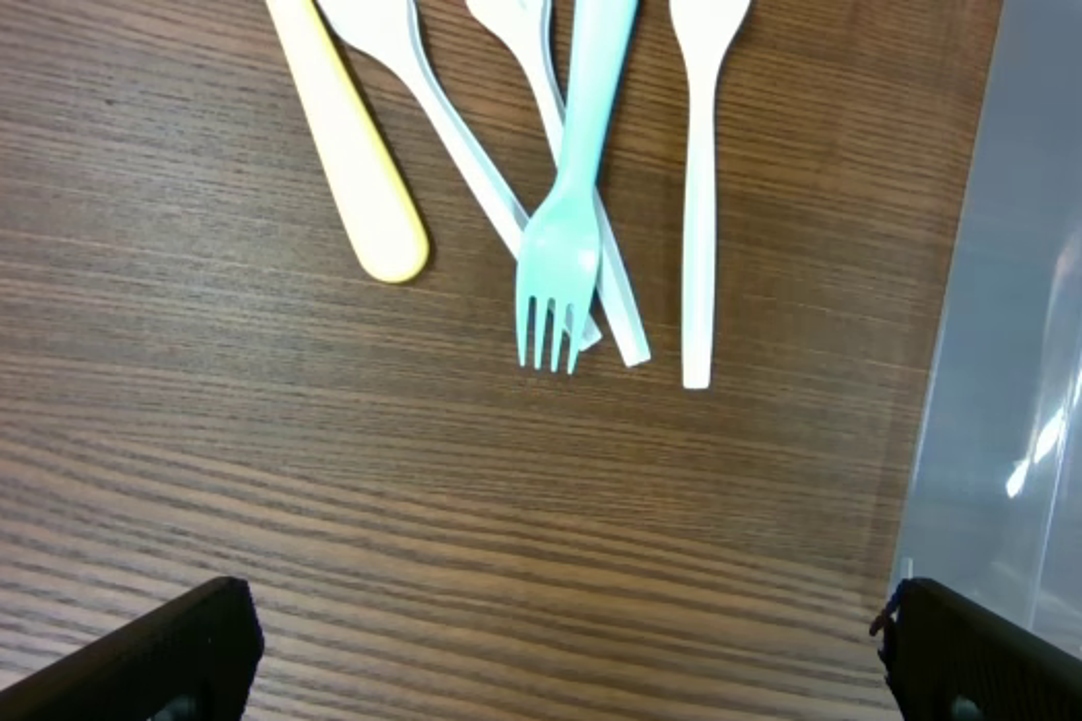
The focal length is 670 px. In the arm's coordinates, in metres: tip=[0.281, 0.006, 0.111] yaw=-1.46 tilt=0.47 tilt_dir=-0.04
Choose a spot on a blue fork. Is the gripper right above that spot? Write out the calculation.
Blue fork: at (562, 236)
Going straight down, the gripper lands at: (546, 478)
Error right in the image ≈ 0.004 m
Error up in the image ≈ 0.077 m
Image right, in the arm's axes = (cos(yaw), sin(yaw)) = (cos(-1.46), sin(-1.46)) = (0.111, -0.994)
Image up, in the arm's axes = (-sin(yaw), cos(yaw)) = (0.994, 0.111)
Move = error right · image right + error up · image up = 0.004 · (0.111, -0.994) + 0.077 · (0.994, 0.111) = (0.077, 0.005) m
New position = tip + move = (0.281, 0.006) + (0.077, 0.005) = (0.358, 0.011) m
Length of the move = √(0.077² + 0.005²) = 0.077 m
Lined up (within 0.02 m)? 0.077 ≥ 0.02, so no
